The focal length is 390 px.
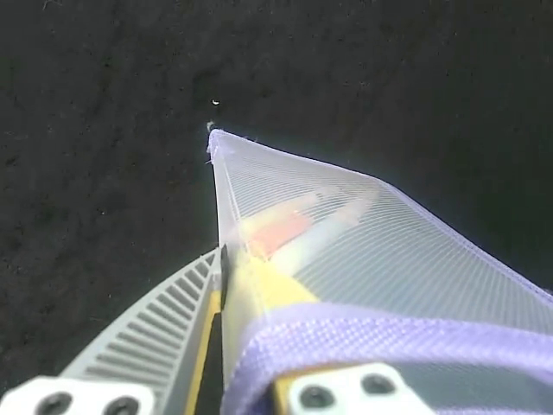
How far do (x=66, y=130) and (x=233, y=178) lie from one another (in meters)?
0.123

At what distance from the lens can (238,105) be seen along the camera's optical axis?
0.275m

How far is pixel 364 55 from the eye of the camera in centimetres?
28.5

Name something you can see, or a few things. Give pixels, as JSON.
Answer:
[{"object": "pouch", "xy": [371, 259]}]

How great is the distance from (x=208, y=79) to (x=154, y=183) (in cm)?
8.1

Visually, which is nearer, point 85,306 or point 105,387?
point 105,387

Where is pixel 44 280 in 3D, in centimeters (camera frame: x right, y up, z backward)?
(-14.7, -5.2, -26.1)

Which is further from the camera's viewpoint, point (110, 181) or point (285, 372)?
point (110, 181)

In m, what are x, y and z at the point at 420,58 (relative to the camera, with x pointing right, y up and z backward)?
(0.112, 0.105, -0.289)

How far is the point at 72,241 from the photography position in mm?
263

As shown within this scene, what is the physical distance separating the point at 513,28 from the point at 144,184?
29.8 cm

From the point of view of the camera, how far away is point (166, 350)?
0.285ft

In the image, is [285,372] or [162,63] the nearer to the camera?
[285,372]

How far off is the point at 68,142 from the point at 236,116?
11.3cm

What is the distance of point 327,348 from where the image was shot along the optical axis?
8.3cm

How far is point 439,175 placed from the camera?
0.290 metres

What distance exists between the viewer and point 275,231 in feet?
0.661

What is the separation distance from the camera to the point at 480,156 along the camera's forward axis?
294mm
